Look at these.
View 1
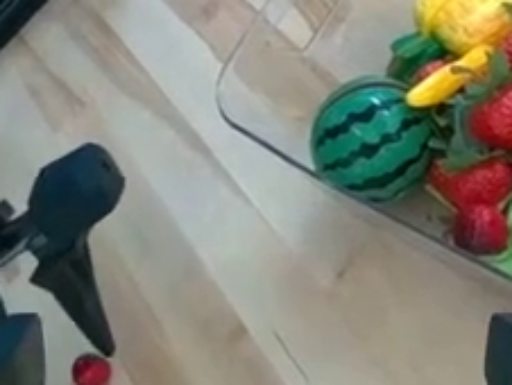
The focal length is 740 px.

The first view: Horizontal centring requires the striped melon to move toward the left.
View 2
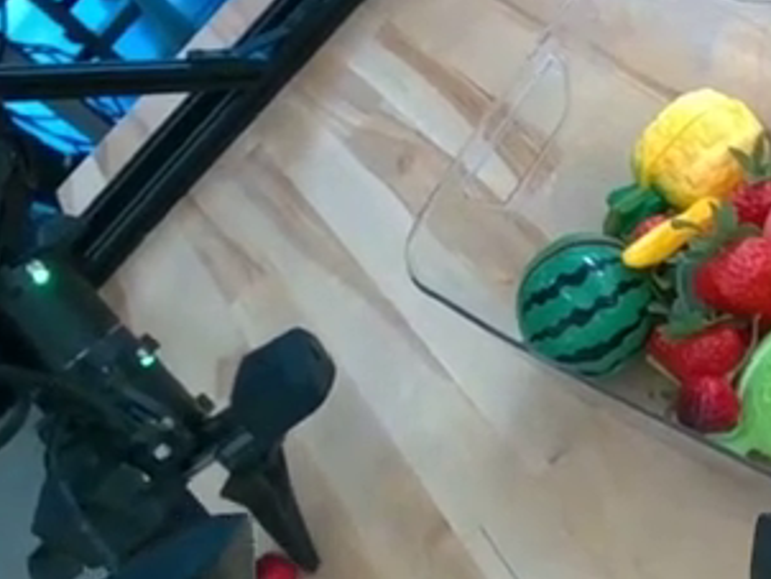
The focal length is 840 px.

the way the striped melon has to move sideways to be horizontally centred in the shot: left.
